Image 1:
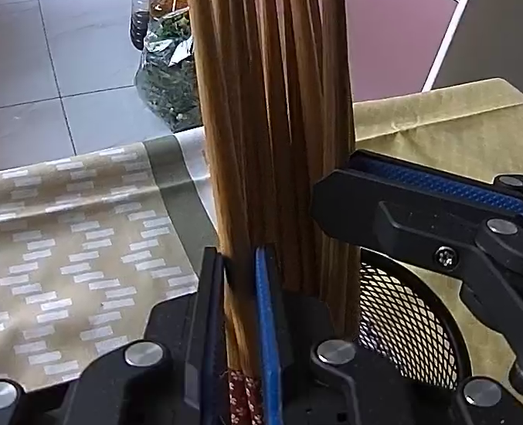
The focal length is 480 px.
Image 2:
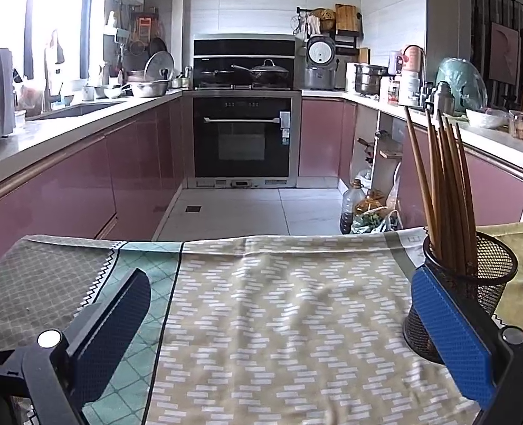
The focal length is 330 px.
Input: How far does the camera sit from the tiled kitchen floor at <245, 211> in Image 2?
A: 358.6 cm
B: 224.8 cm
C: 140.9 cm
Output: B: 224.8 cm
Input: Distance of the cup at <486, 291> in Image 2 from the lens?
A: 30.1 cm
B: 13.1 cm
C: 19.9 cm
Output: C: 19.9 cm
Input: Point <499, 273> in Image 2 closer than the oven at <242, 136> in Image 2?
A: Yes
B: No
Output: A: Yes
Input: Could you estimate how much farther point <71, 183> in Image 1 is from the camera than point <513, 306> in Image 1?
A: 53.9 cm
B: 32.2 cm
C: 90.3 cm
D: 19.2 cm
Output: D: 19.2 cm
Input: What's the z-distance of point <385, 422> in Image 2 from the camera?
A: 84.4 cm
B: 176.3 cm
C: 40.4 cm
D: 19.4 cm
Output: D: 19.4 cm
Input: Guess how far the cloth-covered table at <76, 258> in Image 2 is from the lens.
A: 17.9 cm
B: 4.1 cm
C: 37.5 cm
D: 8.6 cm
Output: C: 37.5 cm
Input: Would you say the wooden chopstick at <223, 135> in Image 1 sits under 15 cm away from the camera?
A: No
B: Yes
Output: B: Yes
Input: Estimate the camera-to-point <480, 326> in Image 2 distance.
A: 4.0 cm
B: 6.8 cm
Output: B: 6.8 cm
